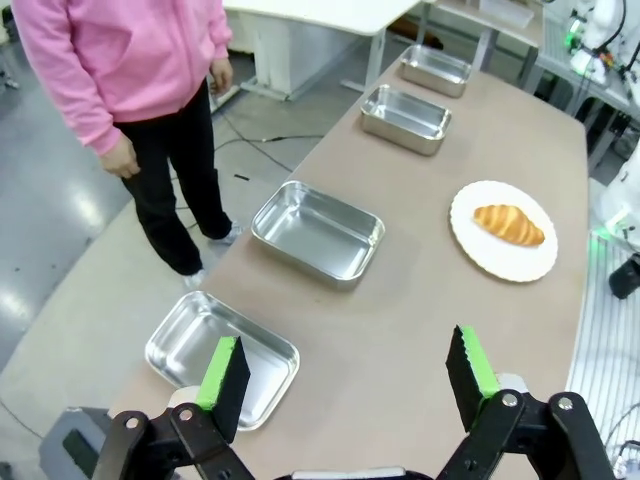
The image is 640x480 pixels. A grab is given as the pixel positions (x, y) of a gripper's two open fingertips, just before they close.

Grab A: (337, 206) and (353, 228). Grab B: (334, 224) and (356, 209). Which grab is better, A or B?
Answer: B

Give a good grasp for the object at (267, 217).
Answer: [[282, 276], [304, 255]]

